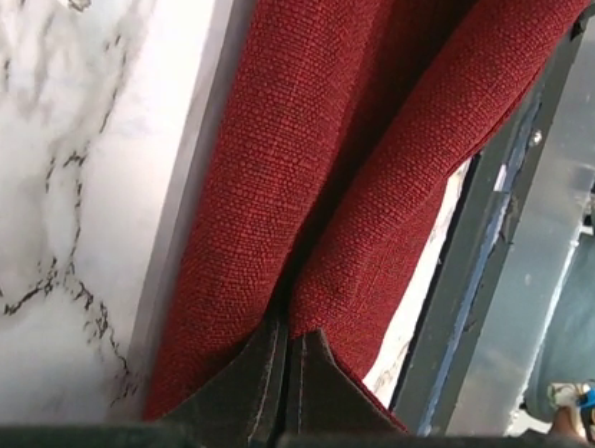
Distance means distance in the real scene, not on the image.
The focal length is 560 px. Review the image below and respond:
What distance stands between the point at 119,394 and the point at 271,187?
0.052 metres

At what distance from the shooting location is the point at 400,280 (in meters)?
0.177

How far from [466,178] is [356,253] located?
169 mm

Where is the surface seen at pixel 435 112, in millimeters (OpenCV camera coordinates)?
(32, -25, 130)

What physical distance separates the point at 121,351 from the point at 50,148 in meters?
0.043

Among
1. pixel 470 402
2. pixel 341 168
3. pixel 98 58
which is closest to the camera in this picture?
pixel 98 58

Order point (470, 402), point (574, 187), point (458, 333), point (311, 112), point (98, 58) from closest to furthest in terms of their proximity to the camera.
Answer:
point (98, 58), point (311, 112), point (458, 333), point (470, 402), point (574, 187)

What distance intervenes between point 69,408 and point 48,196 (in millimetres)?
41

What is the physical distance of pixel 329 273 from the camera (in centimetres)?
12.9

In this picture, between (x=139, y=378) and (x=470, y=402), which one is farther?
(x=470, y=402)

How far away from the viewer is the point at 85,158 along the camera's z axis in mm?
93

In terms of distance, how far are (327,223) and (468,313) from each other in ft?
0.761

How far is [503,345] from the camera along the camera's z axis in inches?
19.38

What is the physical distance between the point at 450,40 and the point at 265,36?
1.97 inches

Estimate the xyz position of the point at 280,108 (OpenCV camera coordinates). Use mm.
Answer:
(-3, -22, 109)

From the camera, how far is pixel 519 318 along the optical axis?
20.86 inches

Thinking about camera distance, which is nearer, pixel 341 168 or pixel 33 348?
pixel 33 348

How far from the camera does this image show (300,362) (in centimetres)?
10.5

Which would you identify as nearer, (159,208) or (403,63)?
(159,208)

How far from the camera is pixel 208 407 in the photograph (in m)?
0.084

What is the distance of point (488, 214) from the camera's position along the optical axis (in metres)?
0.330

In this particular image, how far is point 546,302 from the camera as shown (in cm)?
66.7

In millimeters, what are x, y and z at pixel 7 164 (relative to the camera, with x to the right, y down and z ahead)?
(-42, -8, 83)
